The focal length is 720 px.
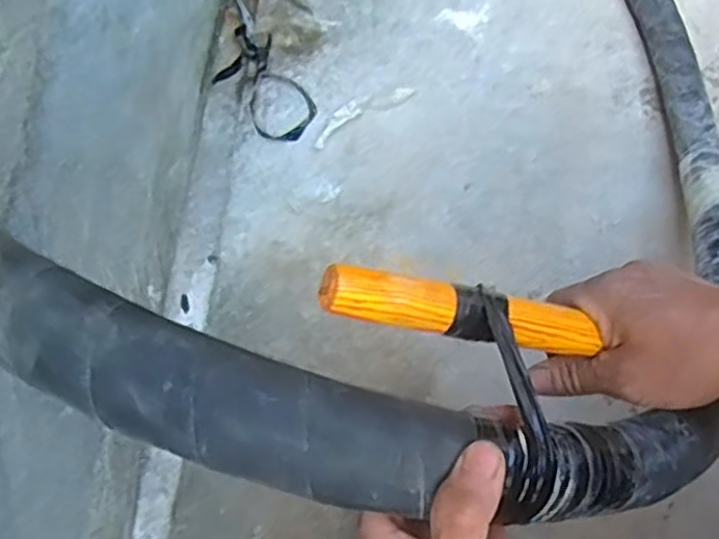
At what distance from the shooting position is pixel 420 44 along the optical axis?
95.6cm

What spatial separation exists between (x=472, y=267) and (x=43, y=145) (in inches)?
17.50

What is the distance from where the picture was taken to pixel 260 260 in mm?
836

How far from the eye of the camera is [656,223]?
0.820m

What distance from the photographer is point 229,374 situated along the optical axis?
28.6 cm

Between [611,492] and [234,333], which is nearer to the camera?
[611,492]

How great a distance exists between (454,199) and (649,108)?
28.5cm

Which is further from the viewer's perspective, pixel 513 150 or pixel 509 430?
pixel 513 150

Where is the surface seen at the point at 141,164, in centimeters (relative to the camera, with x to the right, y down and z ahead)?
(-22.0, -10.6, 77.9)

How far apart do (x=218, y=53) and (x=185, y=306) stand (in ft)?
1.182

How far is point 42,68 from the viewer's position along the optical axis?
0.593 metres

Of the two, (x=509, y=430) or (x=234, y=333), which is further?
(x=234, y=333)

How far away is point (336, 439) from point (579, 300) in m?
0.160

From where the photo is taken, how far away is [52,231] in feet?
1.992

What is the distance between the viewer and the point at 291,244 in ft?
2.762

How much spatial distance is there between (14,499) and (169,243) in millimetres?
366

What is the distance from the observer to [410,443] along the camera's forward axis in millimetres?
283

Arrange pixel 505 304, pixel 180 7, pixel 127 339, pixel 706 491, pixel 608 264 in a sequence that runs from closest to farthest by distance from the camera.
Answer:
pixel 127 339 → pixel 505 304 → pixel 706 491 → pixel 608 264 → pixel 180 7

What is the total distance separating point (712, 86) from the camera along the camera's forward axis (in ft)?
2.908

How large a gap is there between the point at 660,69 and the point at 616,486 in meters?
0.699

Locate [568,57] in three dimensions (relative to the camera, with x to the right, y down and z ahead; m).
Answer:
(0.277, -0.278, 0.936)

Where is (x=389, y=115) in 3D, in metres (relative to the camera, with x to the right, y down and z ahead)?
(0.039, -0.188, 0.901)

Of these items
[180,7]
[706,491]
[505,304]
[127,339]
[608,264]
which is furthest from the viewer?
[180,7]
